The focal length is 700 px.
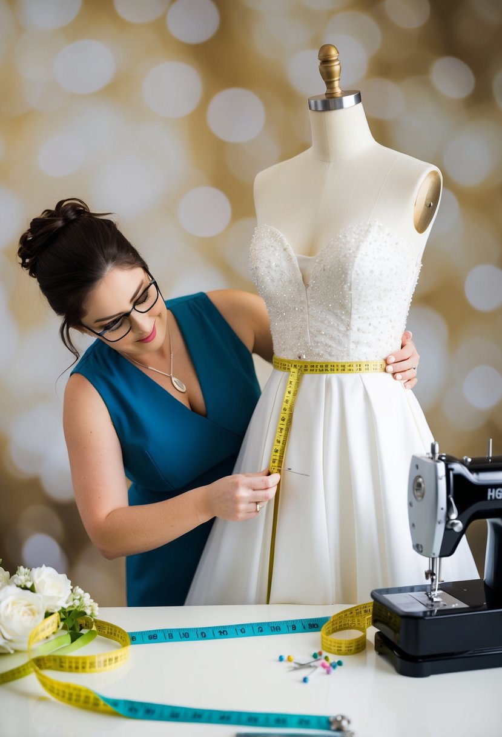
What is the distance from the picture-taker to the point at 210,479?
75.8 inches

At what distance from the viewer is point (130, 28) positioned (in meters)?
2.58

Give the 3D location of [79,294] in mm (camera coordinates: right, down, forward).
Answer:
(-398, -172, 1621)

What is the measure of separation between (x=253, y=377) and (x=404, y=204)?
70 cm

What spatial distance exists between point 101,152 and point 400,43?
3.86 ft

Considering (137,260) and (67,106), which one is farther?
(67,106)

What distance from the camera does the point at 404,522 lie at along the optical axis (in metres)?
1.50

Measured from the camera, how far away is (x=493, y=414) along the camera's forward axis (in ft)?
8.98

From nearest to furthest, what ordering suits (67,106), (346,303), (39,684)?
(39,684)
(346,303)
(67,106)

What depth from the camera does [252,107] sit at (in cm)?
265

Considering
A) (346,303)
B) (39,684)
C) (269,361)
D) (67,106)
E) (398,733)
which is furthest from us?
(67,106)

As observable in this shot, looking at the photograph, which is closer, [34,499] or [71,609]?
[71,609]

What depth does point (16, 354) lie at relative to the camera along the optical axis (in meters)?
2.61

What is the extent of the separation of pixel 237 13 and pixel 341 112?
1.27 m

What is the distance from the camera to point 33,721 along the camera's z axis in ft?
3.63

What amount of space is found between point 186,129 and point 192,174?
0.17m

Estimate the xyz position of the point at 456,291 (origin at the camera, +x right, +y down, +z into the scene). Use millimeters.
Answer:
(787, -294, 2678)

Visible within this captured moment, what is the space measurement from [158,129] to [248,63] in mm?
421

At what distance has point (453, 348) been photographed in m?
2.72

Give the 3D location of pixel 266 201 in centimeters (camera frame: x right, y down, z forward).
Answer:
(4, -43, 178)

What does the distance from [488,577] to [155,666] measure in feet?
2.08

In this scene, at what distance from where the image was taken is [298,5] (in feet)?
8.52

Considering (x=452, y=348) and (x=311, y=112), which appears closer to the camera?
(x=311, y=112)
